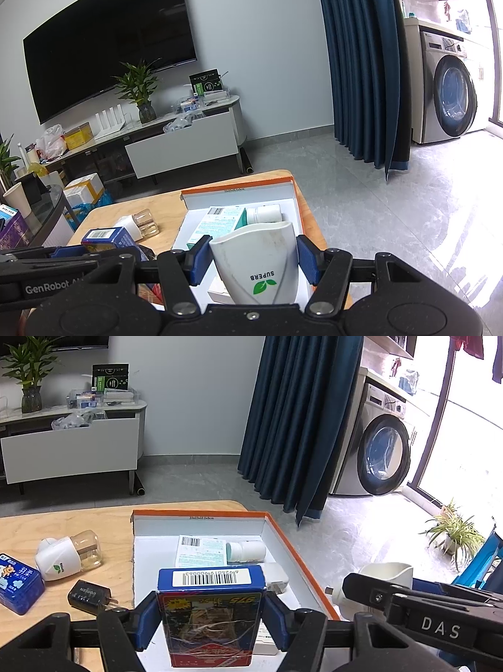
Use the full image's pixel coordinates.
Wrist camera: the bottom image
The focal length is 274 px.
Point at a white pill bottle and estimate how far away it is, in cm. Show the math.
Pixel: (246, 551)
Edges: (226, 552), (266, 550)
Size in pixels = √((266 − 226)² + (552 − 550)²) = 40 px
Actual size ≈ 6.1 cm
Distance from the camera = focal length × actual size ÷ size in pixels = 274 × 6.1 ÷ 40 = 41.8 cm
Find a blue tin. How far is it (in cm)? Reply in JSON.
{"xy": [10, 582], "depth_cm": 26.6}
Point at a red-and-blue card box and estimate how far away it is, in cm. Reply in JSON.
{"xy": [211, 613], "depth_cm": 14.3}
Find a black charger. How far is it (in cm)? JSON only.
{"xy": [88, 596], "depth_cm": 29.5}
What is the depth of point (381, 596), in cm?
13.7
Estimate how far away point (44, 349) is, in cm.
85.1
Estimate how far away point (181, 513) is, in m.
0.427
